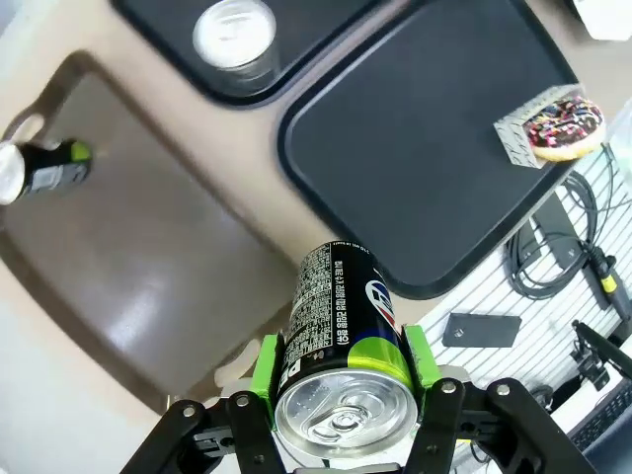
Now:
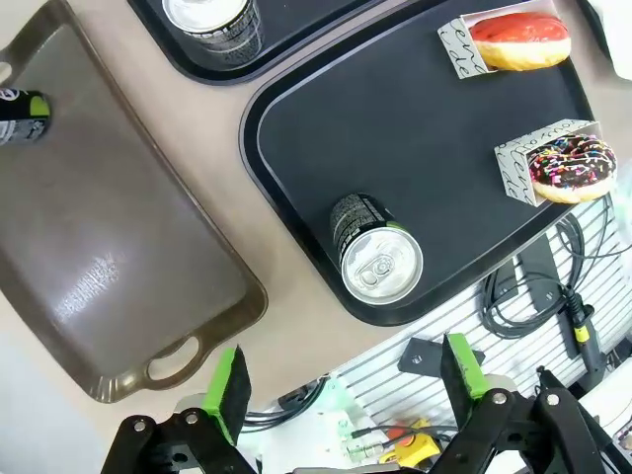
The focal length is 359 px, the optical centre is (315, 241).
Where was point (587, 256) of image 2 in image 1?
[600, 209]
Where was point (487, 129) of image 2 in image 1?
[484, 109]
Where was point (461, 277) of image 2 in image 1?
[486, 244]
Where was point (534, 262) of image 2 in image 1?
[551, 223]
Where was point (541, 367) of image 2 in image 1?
[576, 321]
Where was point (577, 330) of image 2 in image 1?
[603, 281]
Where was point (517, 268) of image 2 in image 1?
[537, 231]
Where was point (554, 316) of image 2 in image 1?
[579, 271]
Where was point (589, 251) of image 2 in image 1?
[601, 204]
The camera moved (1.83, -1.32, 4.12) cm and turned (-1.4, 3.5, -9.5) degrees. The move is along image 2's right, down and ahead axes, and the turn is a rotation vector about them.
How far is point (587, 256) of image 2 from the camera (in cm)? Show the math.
In image 1: (600, 209)
Lens distortion: too large to triangulate
Estimated depth ≈ 53.0 cm
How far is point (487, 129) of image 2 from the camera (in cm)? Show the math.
In image 1: (484, 109)
Lens distortion: too large to triangulate
Estimated depth ≈ 30.8 cm
